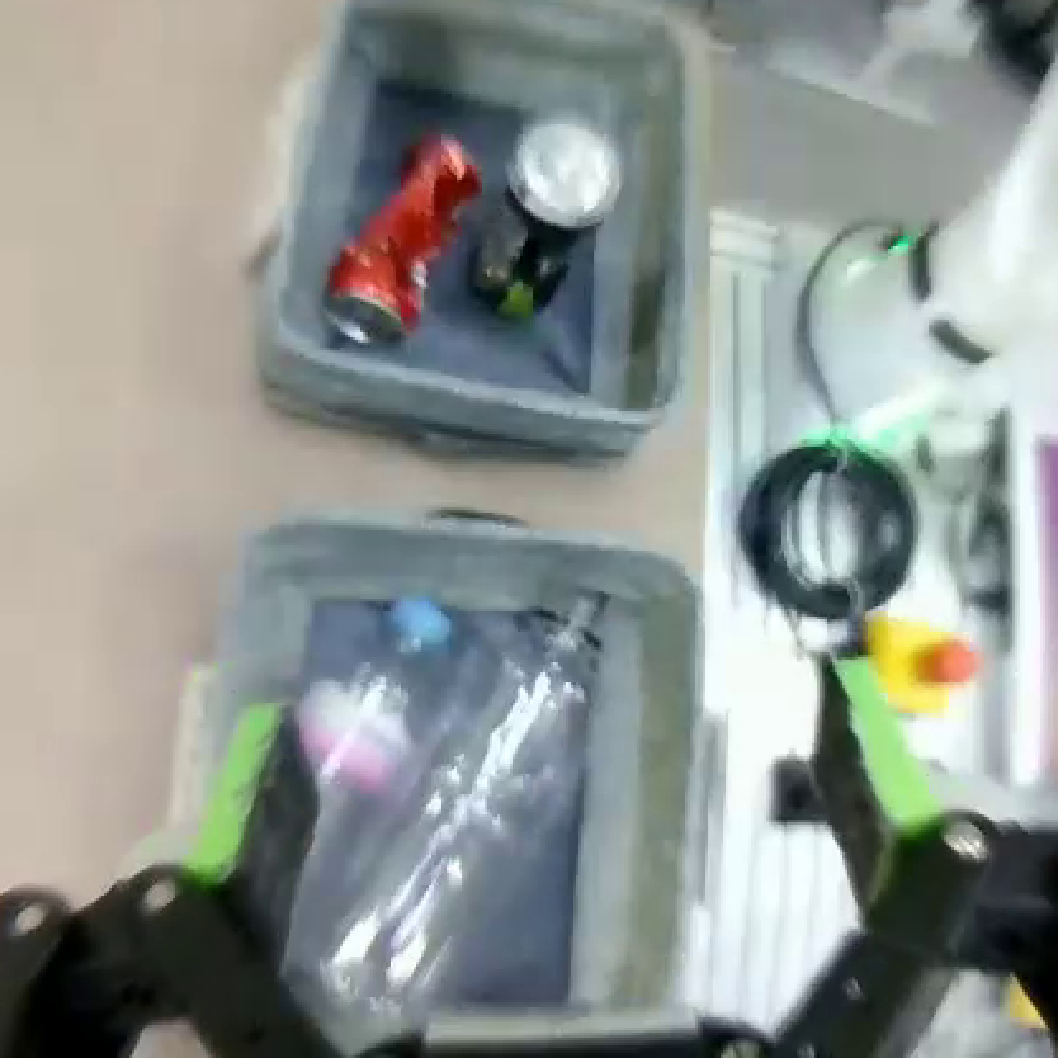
The physical width of the red can at pixel 402,244 comes out to 1.8 inches.
distance from the red can at pixel 402,244 to the basket at pixel 475,412 is roughly 4.5 inches
Weighing the red can at pixel 402,244 against the dark can at pixel 546,209 for camera distance, the nearer is the dark can.
